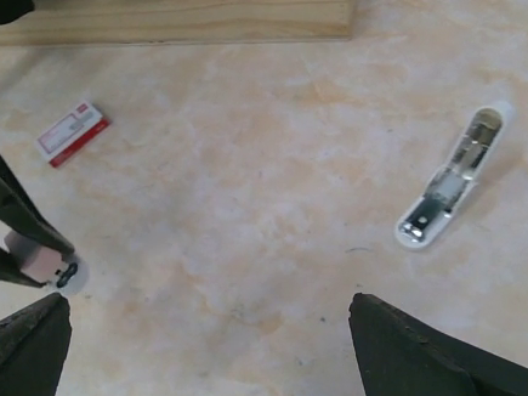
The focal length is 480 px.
Operator: what depth is the rack at (142, 16) at
Use cm. Round it.
Robot: 46 cm
Operator: How far apart sideways are the gripper tips and the rack at (142, 16), and in what direction, in cm? Round it.
Robot: Left 8 cm
